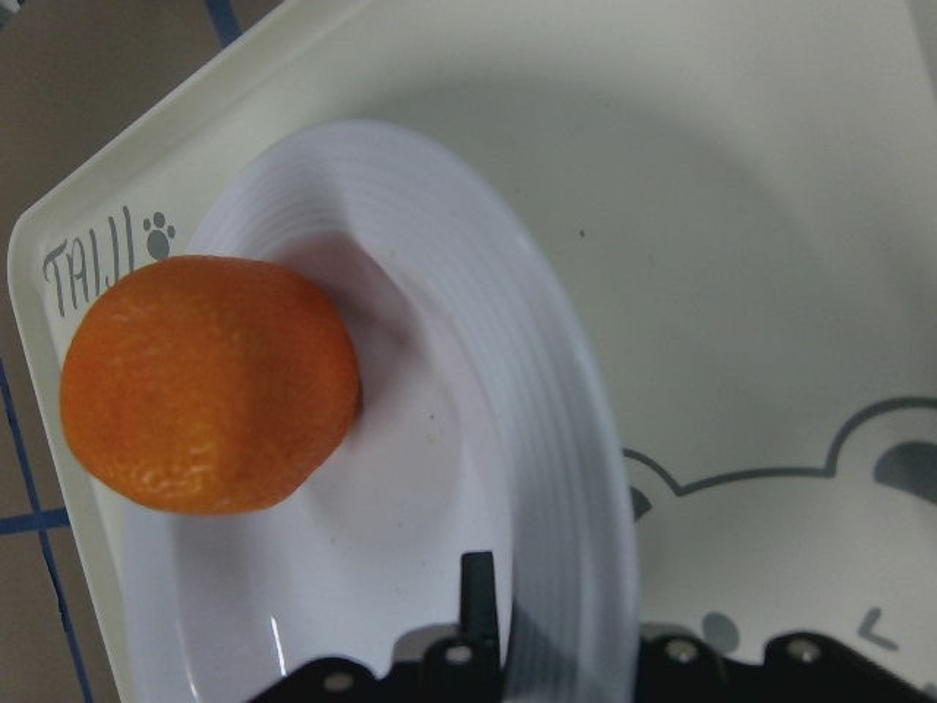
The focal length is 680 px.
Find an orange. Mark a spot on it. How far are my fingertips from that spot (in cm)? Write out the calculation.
Where the fingertips would meet: pixel (521, 596), depth ≈ 16.0 cm
Orange: pixel (210, 374), depth ≈ 15.4 cm
Ahead = object depth − fingertip depth = 15.4 − 16.0 = -0.6 cm
Right of the fingertips ≈ -7.1 cm
Down from the fingertips ≈ -5.3 cm
Total distance = √(ahead² + right² + down²) = √((-0.6)² + (-7.1)² + (-5.3)²) = 8.9 cm
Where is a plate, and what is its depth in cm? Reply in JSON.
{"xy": [483, 443], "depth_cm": 18.6}
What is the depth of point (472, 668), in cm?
10.2
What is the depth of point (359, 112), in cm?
21.0
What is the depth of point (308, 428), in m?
0.17
